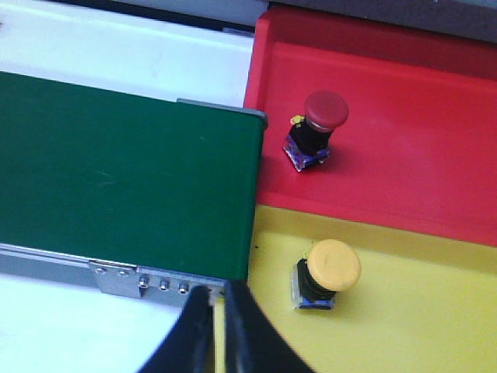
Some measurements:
compared to the red button at (x=327, y=109), the yellow tray at (x=404, y=344) is more to the right in this shot.
Given the yellow button at (x=333, y=262) and the red tray at (x=410, y=165), the object closer to the gripper's fingertips is the yellow button.
Vertical direction in the photo, the red button at (x=327, y=109) to the yellow tray at (x=404, y=344): down.
